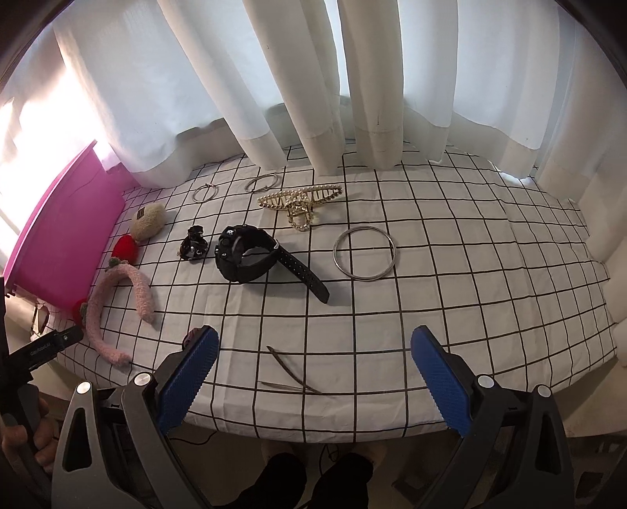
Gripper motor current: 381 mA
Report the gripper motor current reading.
381 mA
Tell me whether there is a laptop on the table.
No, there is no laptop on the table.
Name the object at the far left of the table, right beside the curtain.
It is a bright pink plastic bin or basket.
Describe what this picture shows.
A gripper with blue pads is held over a table with a white grid-patterned cloth, on which lie a watch, hair accessories, metal rings and a pink container, with white curtains behind.
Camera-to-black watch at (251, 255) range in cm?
Approx. 29.1cm
